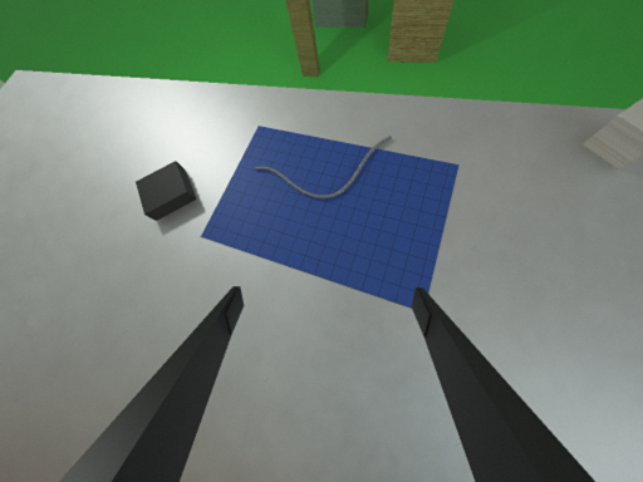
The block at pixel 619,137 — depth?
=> 13.1 in from the camera.
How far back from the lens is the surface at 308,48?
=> 60.0 in from the camera.
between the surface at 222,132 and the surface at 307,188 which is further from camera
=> Probably the surface at 222,132.
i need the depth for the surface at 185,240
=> Its depth is about 16.4 in.
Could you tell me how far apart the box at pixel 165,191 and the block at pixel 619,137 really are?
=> Straight line: 26.4 in.
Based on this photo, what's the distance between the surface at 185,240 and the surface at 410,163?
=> About 15.4 in.
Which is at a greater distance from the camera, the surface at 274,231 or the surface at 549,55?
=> Farther: the surface at 549,55
